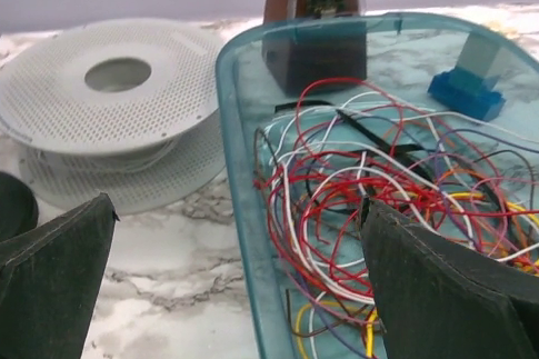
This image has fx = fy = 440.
What is the depth gap between the gripper fingertips and the blue block located at x=476, y=101, along the approach direction only in centimeters?
=> 22.0 centimetres
Where does the blue block located at x=476, y=101 sit, left or right, with respect to the gripper?
=> Right
Is the spool located at x=108, y=106 less than 10 centimetres from where the fingers end? True or false?
=> False
